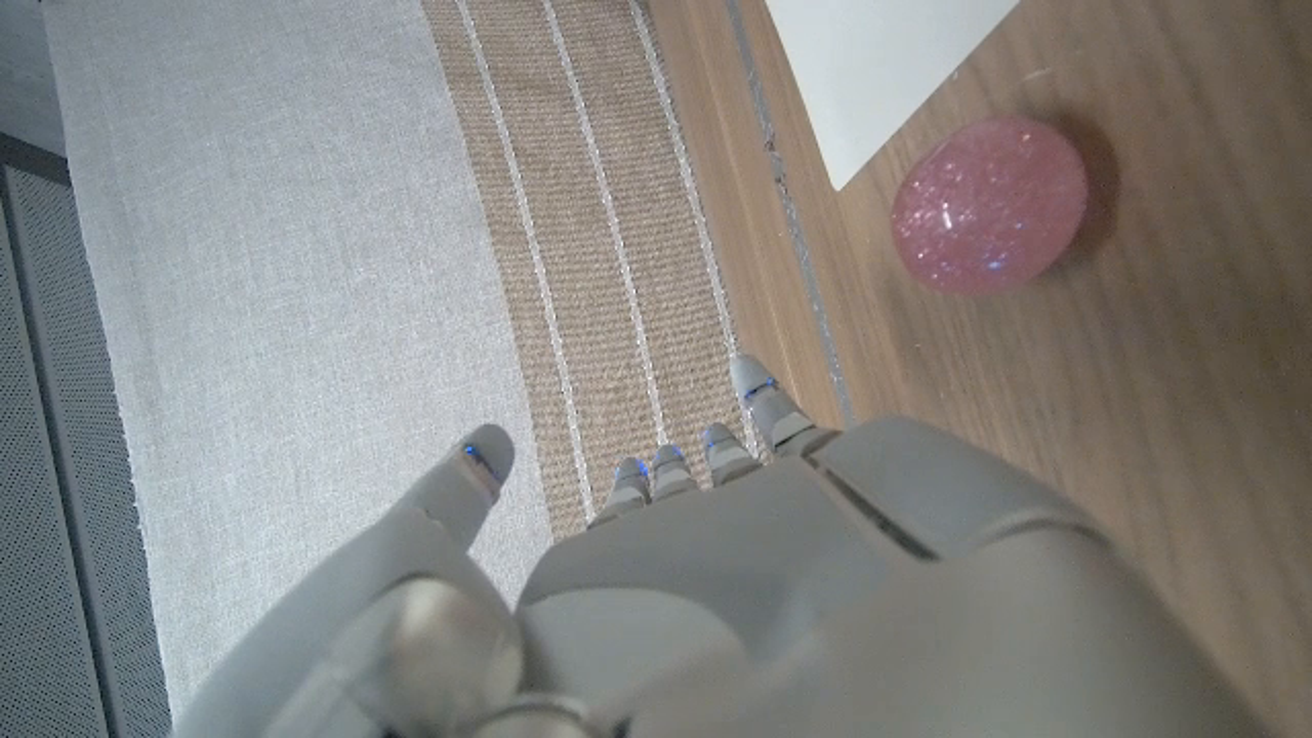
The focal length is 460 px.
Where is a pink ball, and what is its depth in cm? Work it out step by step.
Position in the image: (991, 201)
Endpoints: (942, 147), (1041, 271)
Size in the image = sqrt((1041 - 942)^2 + (271 - 147)^2) = 159 px
True size ≈ 3.7 cm
Depth = focal length * true size / size in the image = 460 * 3.7 / 159 = 10.7 cm
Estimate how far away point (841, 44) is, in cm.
19.7
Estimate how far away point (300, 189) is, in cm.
62.3
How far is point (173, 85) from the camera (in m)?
0.642
